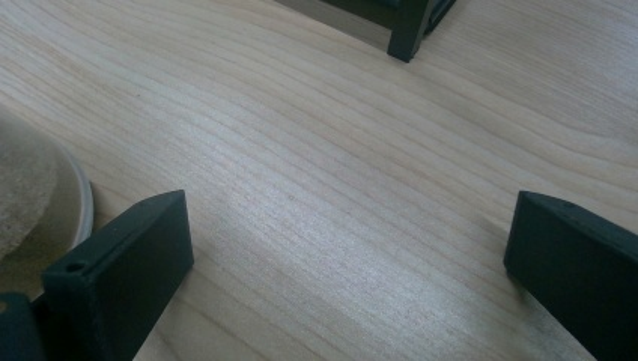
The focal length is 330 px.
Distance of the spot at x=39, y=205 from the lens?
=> 79mm
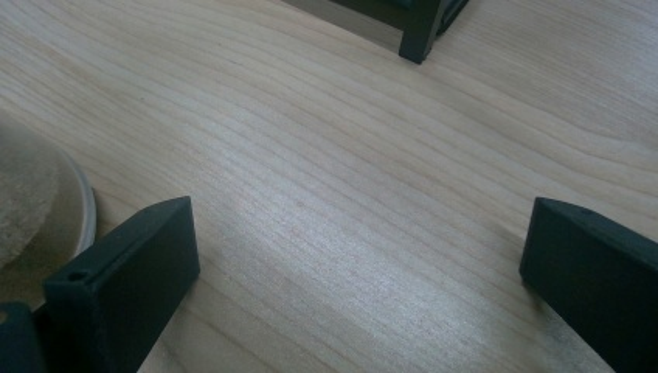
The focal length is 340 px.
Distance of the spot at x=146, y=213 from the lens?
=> 73mm
